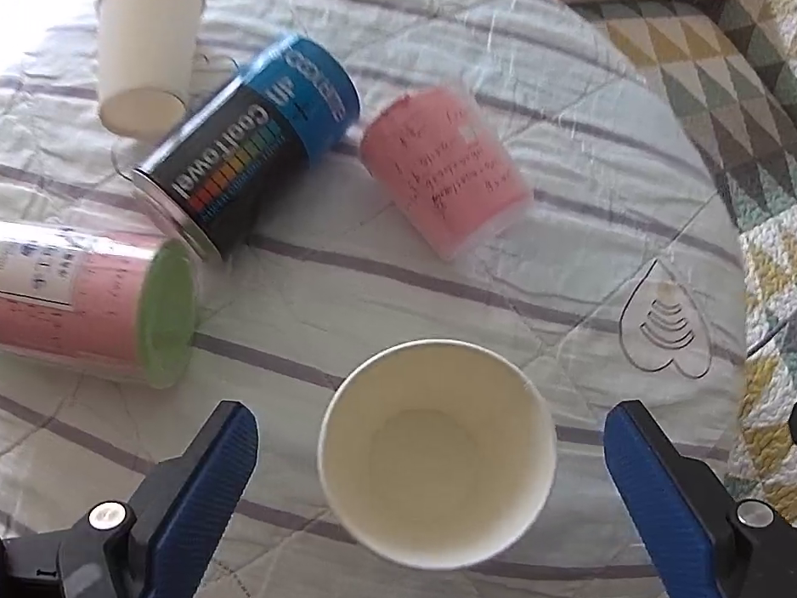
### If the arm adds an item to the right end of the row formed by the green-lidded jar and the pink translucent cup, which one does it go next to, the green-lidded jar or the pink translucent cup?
the pink translucent cup

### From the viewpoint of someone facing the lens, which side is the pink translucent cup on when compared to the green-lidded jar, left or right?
left

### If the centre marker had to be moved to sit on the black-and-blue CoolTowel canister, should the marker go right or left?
left

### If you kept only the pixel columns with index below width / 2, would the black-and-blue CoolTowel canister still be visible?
yes

